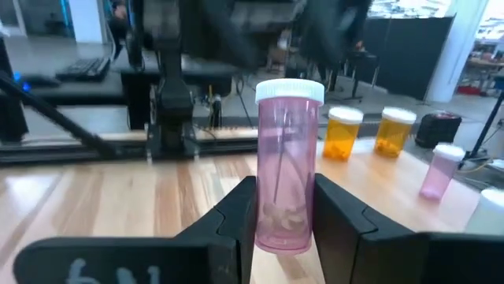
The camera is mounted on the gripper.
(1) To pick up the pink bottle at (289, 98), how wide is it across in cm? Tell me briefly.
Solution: 2.1 cm, roughly.
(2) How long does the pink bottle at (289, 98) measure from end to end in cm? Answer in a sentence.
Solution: It's about 6.5 cm long.
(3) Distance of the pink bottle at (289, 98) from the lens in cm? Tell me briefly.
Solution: Approximately 9.5 cm.
